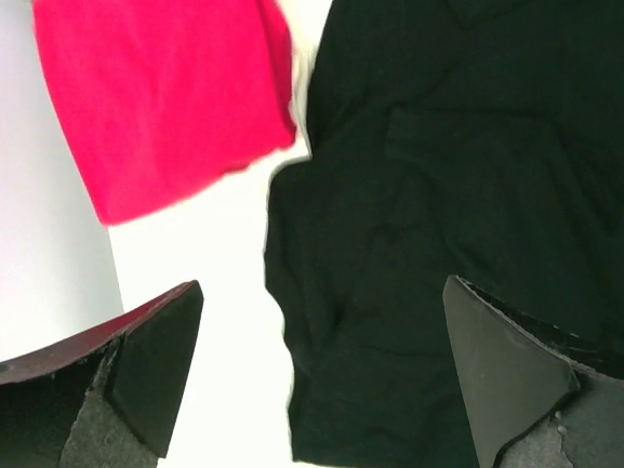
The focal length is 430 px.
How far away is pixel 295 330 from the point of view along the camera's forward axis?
0.375 meters

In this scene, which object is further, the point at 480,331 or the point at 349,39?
the point at 349,39

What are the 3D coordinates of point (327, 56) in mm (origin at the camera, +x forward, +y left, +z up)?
(315, -11, 132)

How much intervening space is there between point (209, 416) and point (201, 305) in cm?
35.1

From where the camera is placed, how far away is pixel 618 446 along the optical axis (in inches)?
2.34

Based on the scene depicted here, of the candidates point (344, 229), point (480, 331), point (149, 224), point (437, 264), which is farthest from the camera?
point (149, 224)

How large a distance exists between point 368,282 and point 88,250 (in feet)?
1.162

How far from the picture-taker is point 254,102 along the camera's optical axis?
0.295 m

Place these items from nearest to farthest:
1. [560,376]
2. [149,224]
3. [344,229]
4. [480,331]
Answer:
[560,376] → [480,331] → [344,229] → [149,224]

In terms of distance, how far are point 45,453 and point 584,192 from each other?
0.949ft

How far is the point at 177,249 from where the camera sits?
42.9 centimetres

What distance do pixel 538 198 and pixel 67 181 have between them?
480 mm

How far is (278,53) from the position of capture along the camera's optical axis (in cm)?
29.2

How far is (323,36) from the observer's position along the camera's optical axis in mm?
313

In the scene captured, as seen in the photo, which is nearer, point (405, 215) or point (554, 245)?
point (554, 245)

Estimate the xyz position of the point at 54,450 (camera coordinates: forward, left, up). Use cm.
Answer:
(7.0, 4.2, -3.6)

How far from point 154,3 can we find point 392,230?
250mm

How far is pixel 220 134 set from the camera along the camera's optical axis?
0.313 meters

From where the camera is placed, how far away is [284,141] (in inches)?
11.63

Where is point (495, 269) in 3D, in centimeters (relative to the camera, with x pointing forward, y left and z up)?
(28.7, -12.7, -2.5)

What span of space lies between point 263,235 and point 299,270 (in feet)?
0.155

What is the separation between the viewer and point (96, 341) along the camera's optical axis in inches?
3.61

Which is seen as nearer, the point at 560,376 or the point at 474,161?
the point at 560,376
